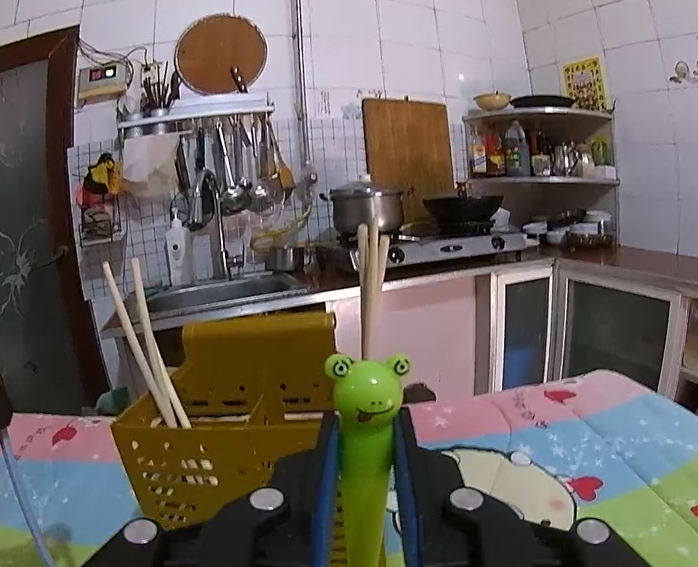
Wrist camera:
Q1. Is the distance from the camera to the green frog-handled fork at x=366, y=476 greater than the distance to the surface at x=128, y=115? Answer in JSON.
A1. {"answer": false}

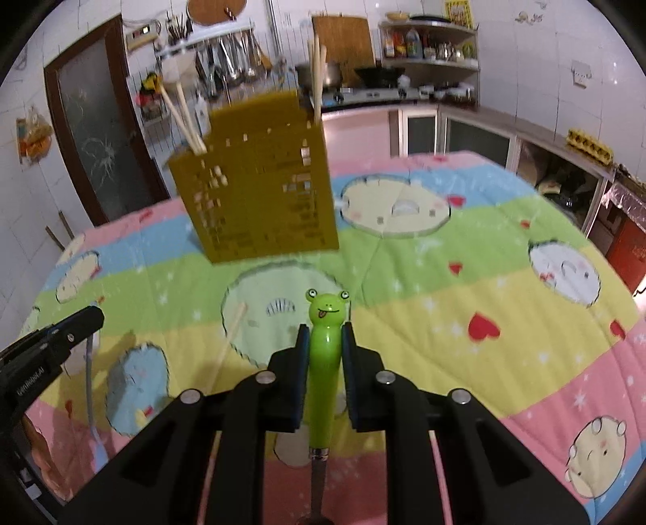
Q2. Is the distance from the camera to the yellow holder at x=259, y=194 greater than the distance to the green frog-handled utensil at x=324, y=343? Answer in JSON.
A2. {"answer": true}

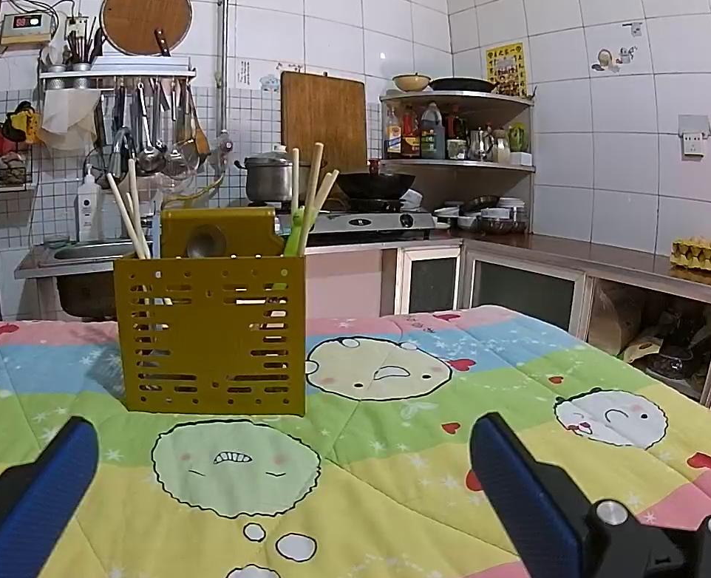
Q3. Is the distance from the camera to the mustard-yellow slotted utensil caddy at x=214, y=335 greater than the distance to the surface at x=226, y=161? Answer in JSON.
A3. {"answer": false}

